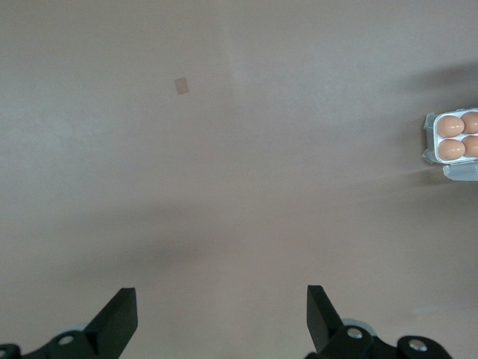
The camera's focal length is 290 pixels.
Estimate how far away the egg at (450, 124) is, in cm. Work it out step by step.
Actual size ≈ 4.1 cm
Edge pixels: (450, 115), (450, 137)
Apparent size = 137 − 115 = 22 px
Depth = focal length × actual size ÷ apparent size = 290 × 4.1 ÷ 22 = 54.0 cm
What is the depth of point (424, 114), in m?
0.581
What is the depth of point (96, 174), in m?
0.585
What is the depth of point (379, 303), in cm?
64.1
